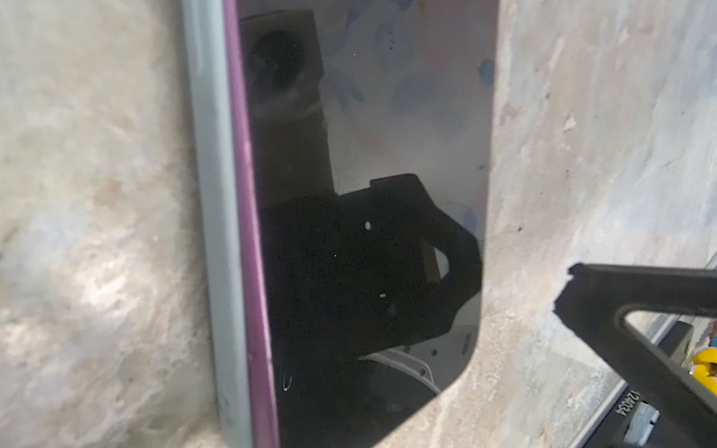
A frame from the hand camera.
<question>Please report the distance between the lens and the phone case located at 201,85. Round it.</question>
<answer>approximately 8 cm</answer>
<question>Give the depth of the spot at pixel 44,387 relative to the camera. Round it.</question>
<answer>approximately 8 cm</answer>
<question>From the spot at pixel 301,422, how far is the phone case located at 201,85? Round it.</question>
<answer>approximately 6 cm</answer>
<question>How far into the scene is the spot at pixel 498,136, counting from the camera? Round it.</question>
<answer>approximately 17 cm</answer>
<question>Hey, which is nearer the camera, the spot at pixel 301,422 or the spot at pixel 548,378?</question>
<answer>the spot at pixel 301,422</answer>
